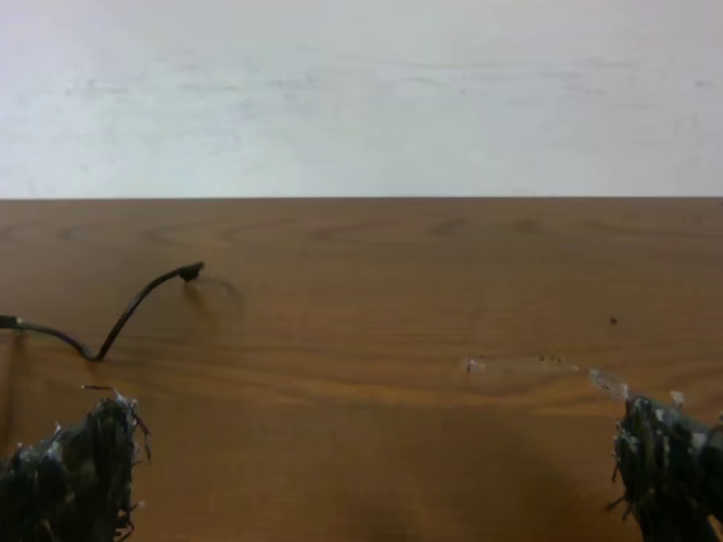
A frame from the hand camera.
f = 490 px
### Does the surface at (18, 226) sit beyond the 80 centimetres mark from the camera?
no

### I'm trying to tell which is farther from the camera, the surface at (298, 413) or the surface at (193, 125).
surface at (193, 125)

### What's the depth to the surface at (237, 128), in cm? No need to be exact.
58

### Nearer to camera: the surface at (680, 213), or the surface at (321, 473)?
surface at (321, 473)

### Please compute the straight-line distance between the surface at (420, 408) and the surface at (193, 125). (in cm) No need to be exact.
45

